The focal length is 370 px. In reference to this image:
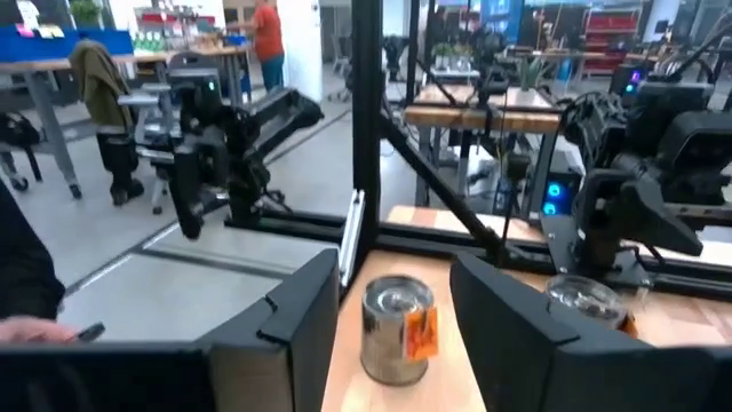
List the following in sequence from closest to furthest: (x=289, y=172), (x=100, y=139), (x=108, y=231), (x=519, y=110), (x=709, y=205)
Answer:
(x=709, y=205)
(x=100, y=139)
(x=519, y=110)
(x=108, y=231)
(x=289, y=172)

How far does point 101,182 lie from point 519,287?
382.5 centimetres

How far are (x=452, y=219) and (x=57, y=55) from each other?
3180mm

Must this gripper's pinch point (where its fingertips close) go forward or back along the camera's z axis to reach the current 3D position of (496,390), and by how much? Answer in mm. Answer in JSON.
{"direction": "back", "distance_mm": 31}

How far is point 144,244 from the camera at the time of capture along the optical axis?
223.8 centimetres

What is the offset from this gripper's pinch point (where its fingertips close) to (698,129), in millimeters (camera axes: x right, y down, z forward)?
(296, -87, 228)

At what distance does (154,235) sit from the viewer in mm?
2340

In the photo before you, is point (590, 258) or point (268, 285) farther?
point (268, 285)

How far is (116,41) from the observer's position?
2.97 m

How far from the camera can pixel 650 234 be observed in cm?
34.2

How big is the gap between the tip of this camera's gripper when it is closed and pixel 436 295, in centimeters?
43.9

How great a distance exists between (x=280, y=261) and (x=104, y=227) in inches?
52.09

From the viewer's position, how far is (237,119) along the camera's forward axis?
0.60 meters

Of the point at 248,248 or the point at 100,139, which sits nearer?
the point at 100,139

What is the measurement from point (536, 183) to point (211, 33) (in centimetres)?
401.6

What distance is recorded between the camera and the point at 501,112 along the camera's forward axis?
5.443 feet

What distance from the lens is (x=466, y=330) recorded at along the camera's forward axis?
0.09 metres

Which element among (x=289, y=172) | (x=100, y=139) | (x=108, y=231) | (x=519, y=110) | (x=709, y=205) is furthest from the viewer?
(x=289, y=172)

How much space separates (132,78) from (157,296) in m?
2.49

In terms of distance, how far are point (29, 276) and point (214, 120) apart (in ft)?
1.09

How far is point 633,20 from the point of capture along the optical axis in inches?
174.06

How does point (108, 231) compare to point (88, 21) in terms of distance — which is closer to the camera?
point (108, 231)

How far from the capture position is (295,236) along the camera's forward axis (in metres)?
0.68

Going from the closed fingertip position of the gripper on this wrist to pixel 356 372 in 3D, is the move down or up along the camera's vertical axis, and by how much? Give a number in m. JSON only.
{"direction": "down", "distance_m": 0.166}

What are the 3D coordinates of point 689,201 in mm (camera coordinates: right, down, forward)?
(312, -2, 352)

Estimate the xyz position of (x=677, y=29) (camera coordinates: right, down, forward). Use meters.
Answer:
(3.580, -1.998, 4.200)

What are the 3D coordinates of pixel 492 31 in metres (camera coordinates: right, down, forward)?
(0.602, -0.811, 1.730)
